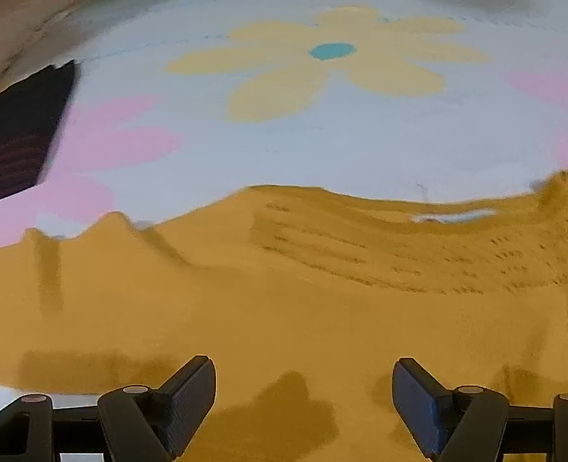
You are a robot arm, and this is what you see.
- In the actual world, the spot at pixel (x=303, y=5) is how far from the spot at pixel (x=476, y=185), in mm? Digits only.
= 405
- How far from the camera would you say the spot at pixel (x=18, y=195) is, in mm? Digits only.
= 407
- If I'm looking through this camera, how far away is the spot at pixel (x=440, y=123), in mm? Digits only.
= 381
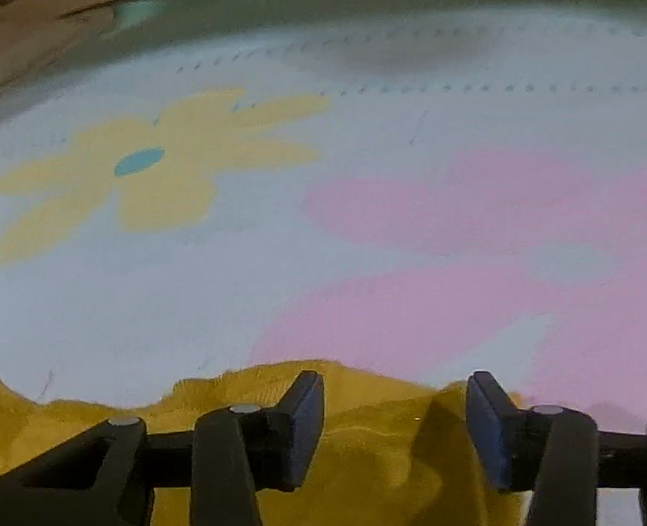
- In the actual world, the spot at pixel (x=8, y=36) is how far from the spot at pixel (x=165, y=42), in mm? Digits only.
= 455
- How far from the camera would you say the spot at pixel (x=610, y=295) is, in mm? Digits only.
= 226
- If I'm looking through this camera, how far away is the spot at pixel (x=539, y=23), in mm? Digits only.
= 518
